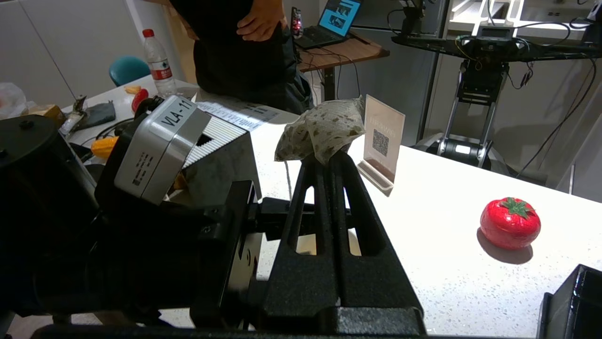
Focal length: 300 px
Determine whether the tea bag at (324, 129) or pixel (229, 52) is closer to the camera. the tea bag at (324, 129)
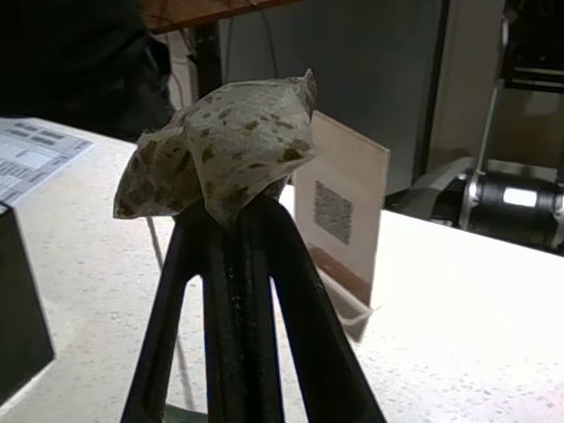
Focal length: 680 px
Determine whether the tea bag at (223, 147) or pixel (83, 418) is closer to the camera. the tea bag at (223, 147)
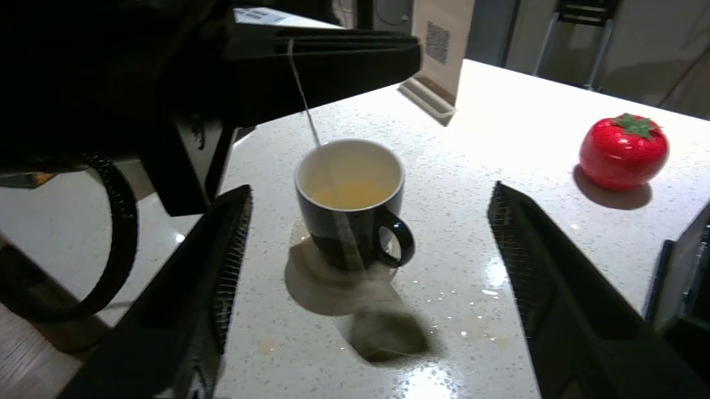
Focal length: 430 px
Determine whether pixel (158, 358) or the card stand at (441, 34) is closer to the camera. pixel (158, 358)
